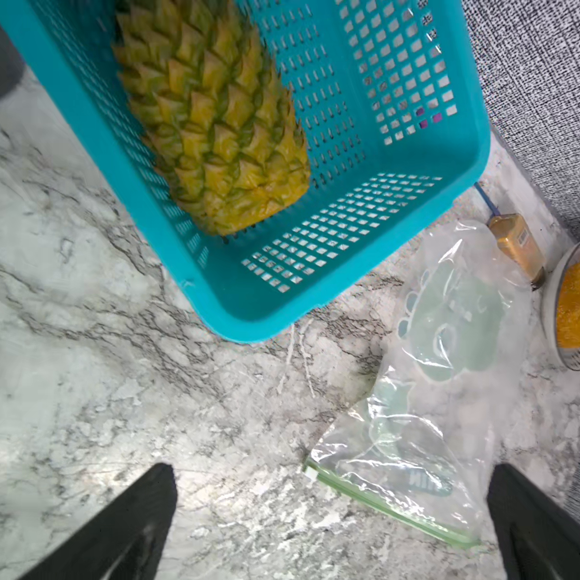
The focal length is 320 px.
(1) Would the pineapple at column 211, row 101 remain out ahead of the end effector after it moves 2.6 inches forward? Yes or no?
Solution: yes
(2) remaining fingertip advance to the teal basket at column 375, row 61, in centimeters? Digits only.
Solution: 28.4
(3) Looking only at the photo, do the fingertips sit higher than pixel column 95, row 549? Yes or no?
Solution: yes
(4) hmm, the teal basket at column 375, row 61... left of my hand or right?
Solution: right
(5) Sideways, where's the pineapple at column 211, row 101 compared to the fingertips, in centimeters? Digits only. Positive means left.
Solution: 6.1
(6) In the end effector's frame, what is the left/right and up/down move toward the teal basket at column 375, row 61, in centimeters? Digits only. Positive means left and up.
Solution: (-4.7, 13.1)
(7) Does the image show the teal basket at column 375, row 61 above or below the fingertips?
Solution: above
